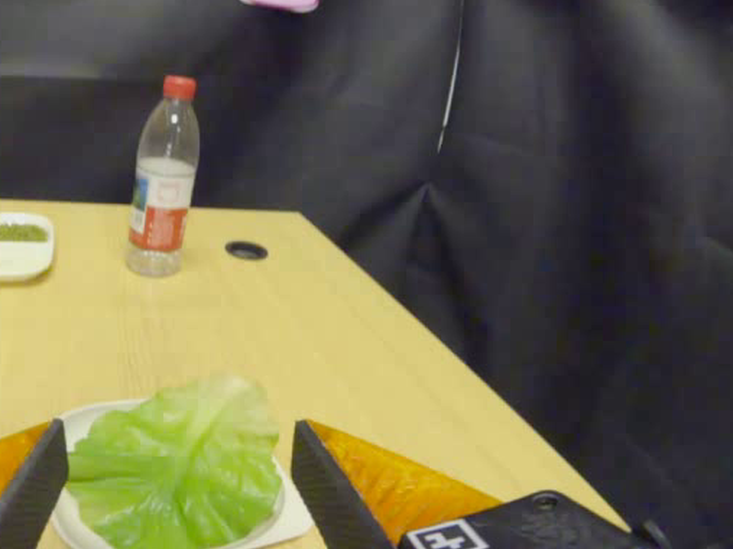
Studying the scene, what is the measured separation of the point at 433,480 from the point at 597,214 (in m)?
0.743

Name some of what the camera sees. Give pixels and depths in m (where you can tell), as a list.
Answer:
- green lettuce leaf (175,471)
- red cap (179,90): 0.386 m
- white tray (292,523): 0.230 m

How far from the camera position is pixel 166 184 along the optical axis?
418mm

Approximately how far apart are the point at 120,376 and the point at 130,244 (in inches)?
7.80

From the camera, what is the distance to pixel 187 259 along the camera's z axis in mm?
518

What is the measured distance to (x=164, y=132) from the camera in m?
0.394

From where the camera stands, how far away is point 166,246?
0.458 meters

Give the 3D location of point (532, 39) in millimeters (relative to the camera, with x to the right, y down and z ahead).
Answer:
(366, -475, 745)

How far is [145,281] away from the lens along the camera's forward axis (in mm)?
449

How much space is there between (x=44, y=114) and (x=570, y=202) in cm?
91.4

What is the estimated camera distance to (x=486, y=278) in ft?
2.950

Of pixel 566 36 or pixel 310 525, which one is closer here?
pixel 310 525

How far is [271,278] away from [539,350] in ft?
1.816

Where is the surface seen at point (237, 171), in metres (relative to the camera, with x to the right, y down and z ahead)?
(-0.238, -0.224, 0.834)

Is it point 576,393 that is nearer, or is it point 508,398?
point 576,393

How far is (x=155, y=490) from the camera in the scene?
206mm

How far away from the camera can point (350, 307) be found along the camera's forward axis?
523 millimetres

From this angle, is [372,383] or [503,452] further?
[372,383]
